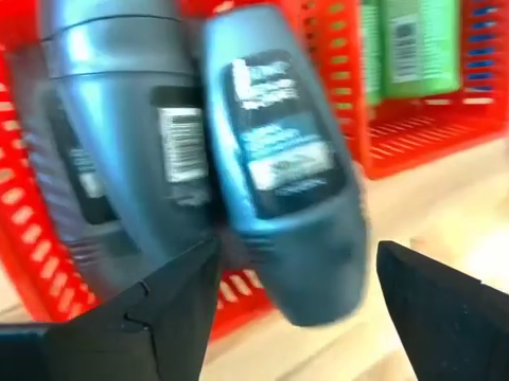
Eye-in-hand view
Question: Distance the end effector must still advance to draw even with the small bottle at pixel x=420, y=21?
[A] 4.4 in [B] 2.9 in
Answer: A

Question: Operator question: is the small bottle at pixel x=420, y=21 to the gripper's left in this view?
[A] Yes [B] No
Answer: B

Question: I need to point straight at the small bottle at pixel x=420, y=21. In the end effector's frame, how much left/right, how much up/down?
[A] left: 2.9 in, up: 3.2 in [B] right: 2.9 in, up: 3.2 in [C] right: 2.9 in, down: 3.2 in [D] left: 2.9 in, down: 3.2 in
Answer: B

